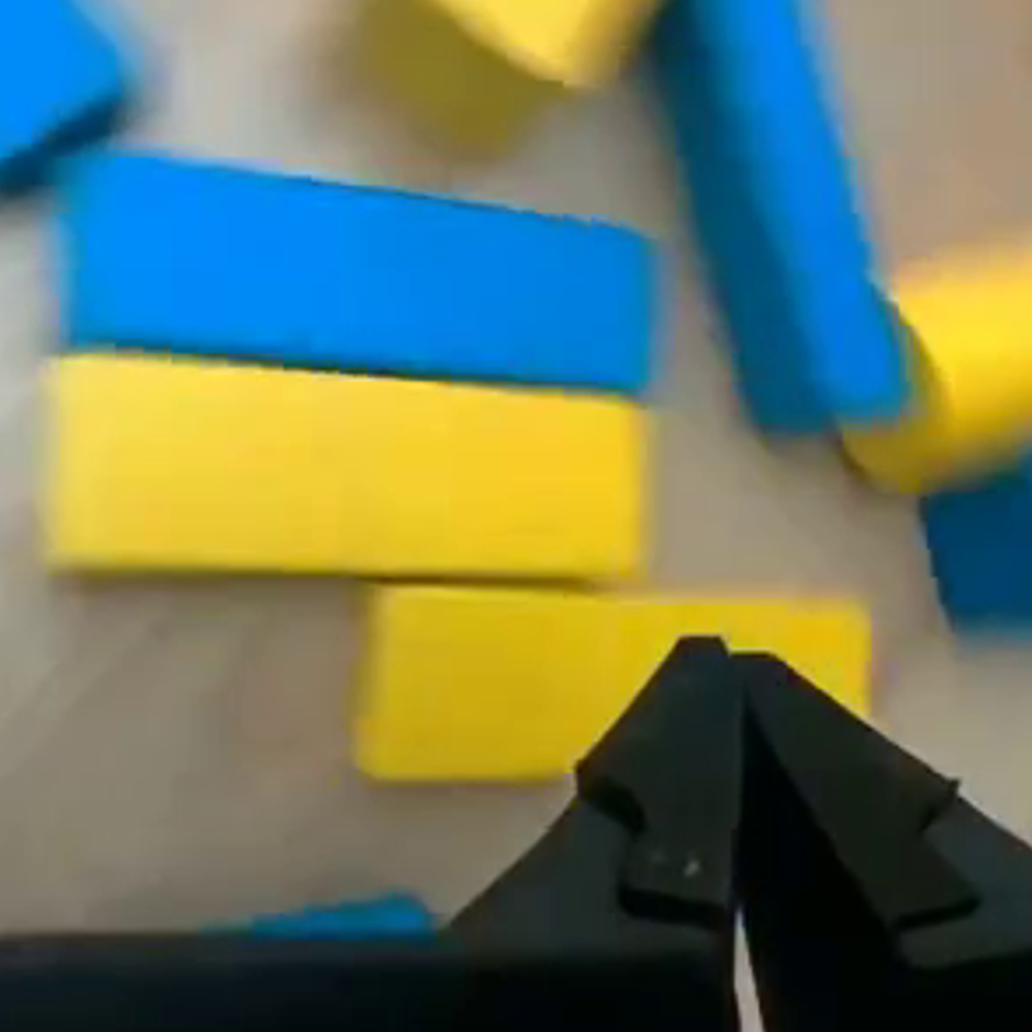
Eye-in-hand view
To grasp the yellow block at (225, 467), what opening width is needed (mm)? No need to be exact. Answer in a sentence.

It measures about 25 millimetres.

What does the yellow block at (225, 467) measure lengthwise (mm)? No need to be exact. Tell me briefly.

close to 76 millimetres

What is the distance between the camera and the yellow block at (225, 467) (mm)? No need to be exact. Answer in a sentence.

That's 139 millimetres.

